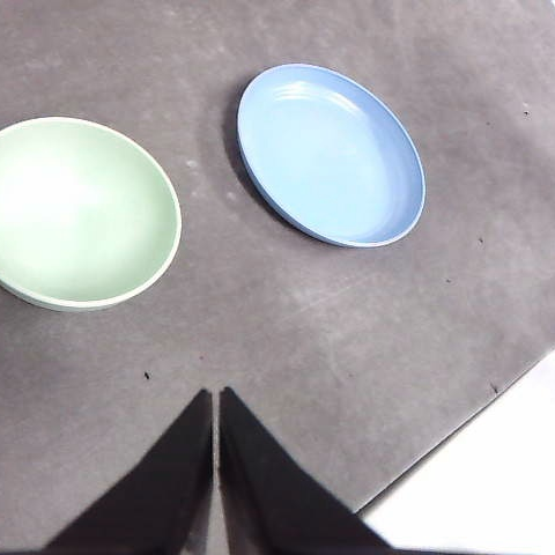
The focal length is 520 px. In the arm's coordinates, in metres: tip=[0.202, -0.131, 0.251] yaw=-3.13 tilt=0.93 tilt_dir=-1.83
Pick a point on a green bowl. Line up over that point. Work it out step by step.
Green bowl: at (67, 208)
Spot straight below the gripper: (92, 513)
Gap right in the image ~ -0.043 m
Gap up in the image ~ 0.199 m
Image right, in the arm's axes = (cos(yaw), sin(yaw)) = (cos(-3.13), sin(-3.13)) = (-1.000, -0.012)
Image up, in the arm's axes = (-sin(yaw), cos(yaw)) = (0.012, -1.000)
Move = gap right * image right + gap up * image up = -0.043 * (-1.000, -0.012) + 0.199 * (0.012, -1.000) = (0.045, -0.198) m
Target = tip + move = (0.202, -0.131) + (0.045, -0.198) = (0.247, -0.329) m
Distance to move = sqrt(0.045**2 + (-0.198)**2) = 0.203 m
Lined up before moving (within 0.02 m)? 0.203 >= 0.02, so no
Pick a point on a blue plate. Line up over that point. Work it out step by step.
Blue plate: at (330, 156)
Spot straight below the gripper: (92, 513)
Gap right in the image ~ 0.193 m
Gap up in the image ~ 0.325 m
Image right, in the arm's axes = (cos(yaw), sin(yaw)) = (cos(-3.13), sin(-3.13)) = (-1.000, -0.012)
Image up, in the arm's axes = (-sin(yaw), cos(yaw)) = (0.012, -1.000)
Move = gap right * image right + gap up * image up = 0.193 * (-1.000, -0.012) + 0.325 * (0.012, -1.000) = (-0.189, -0.327) m
Target = tip + move = (0.202, -0.131) + (-0.189, -0.327) = (0.013, -0.458) m
Distance to move = sqrt((-0.189)**2 + (-0.327)**2) = 0.378 m
Lined up before moving (within 0.02 m)? 0.378 >= 0.02, so no
